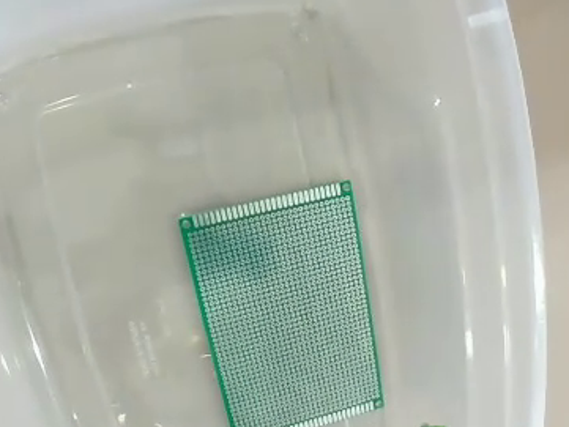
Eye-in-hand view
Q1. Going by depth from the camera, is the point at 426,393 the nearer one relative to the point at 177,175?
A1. No.

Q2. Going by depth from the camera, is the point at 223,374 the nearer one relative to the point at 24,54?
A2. No.

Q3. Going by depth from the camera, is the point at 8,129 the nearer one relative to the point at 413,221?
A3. Yes.

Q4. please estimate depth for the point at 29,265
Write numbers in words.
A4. Twenty-three centimetres.

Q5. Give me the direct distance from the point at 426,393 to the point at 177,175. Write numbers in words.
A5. Seventeen centimetres.

